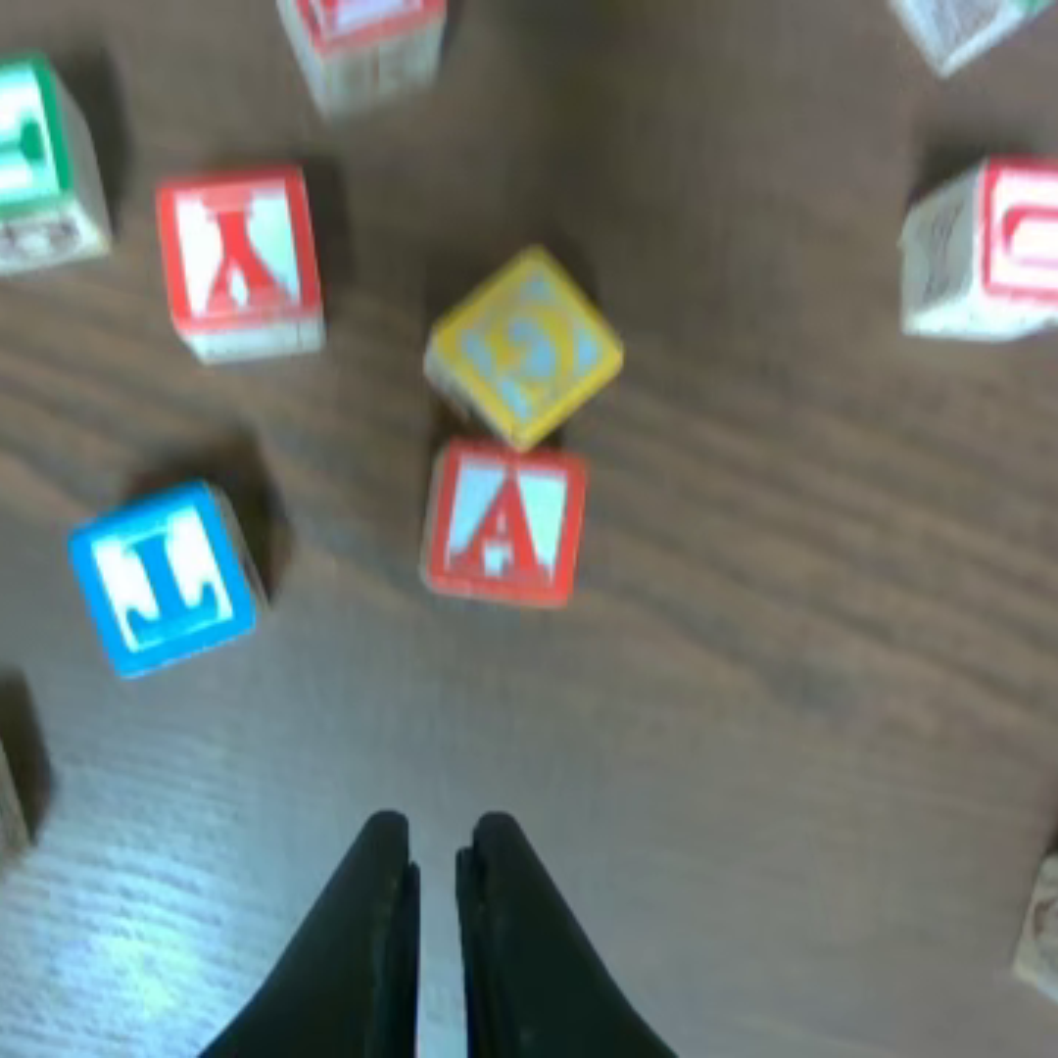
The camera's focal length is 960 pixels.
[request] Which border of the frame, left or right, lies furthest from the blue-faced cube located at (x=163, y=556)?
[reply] right
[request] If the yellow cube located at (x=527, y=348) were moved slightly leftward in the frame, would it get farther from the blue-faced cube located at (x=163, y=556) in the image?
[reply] no
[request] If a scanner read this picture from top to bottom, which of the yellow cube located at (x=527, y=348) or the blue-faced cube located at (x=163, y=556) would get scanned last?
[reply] the blue-faced cube
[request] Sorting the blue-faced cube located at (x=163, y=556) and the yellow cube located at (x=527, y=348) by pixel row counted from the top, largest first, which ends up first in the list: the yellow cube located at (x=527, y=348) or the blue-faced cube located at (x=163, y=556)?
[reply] the blue-faced cube
